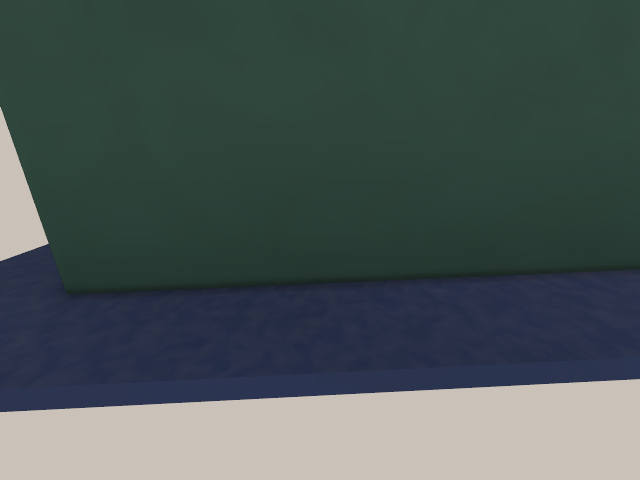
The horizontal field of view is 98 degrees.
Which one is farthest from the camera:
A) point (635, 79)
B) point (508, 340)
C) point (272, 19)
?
point (635, 79)

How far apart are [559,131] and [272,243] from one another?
2.575 feet

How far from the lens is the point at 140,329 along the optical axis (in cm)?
62.5

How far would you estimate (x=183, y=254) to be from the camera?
76.9 centimetres

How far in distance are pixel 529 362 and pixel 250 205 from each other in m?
0.675

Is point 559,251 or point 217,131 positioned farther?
point 559,251

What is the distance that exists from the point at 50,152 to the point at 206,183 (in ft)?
1.220

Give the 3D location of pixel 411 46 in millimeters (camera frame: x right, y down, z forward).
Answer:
(207, -438, 633)

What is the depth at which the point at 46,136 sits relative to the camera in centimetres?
66.7

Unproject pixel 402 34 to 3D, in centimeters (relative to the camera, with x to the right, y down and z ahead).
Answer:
(18.4, -45.9, 62.5)

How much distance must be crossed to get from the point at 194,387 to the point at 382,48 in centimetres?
79.1

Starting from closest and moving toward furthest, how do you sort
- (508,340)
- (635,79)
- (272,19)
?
1. (508,340)
2. (272,19)
3. (635,79)

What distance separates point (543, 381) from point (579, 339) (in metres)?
0.126

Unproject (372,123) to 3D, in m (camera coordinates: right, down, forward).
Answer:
(0.128, -0.283, 0.681)

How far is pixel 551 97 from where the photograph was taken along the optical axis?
0.675 meters

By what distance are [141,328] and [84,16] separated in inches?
26.93

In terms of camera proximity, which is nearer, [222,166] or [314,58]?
[314,58]

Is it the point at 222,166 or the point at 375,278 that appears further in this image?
the point at 375,278

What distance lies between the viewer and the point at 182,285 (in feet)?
2.617

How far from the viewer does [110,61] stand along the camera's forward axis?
62.4 cm

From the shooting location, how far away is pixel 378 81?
65.3 cm

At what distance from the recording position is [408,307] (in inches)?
26.57

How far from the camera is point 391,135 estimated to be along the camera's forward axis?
2.266 ft
